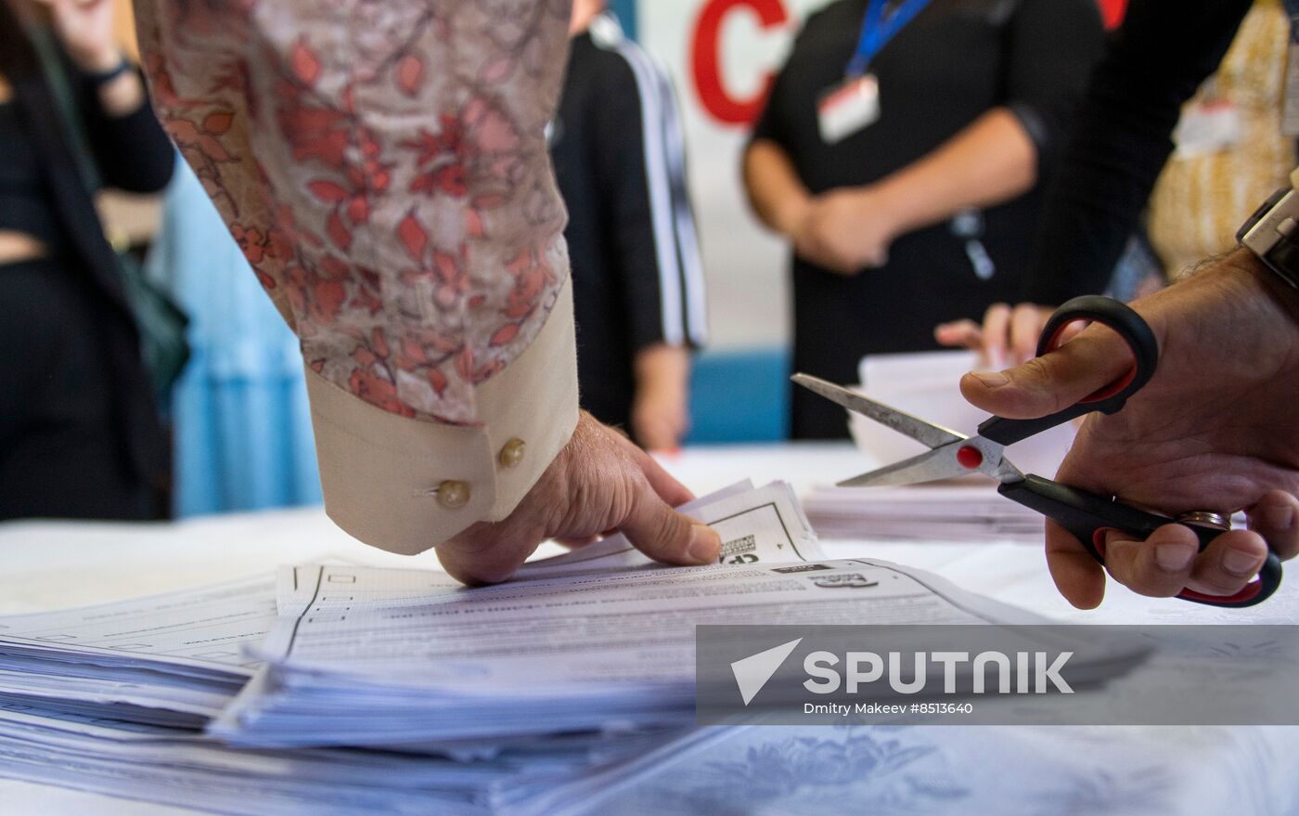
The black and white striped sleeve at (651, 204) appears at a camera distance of 148.3 cm.
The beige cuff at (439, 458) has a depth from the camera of 43.3 cm.
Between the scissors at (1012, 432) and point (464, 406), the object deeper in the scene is the scissors at (1012, 432).
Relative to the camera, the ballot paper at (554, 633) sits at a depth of 39.9 cm.
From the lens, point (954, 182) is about 129.4 cm away.
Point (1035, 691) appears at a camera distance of 38.4 cm.
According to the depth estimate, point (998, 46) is 131.4 cm from the camera.
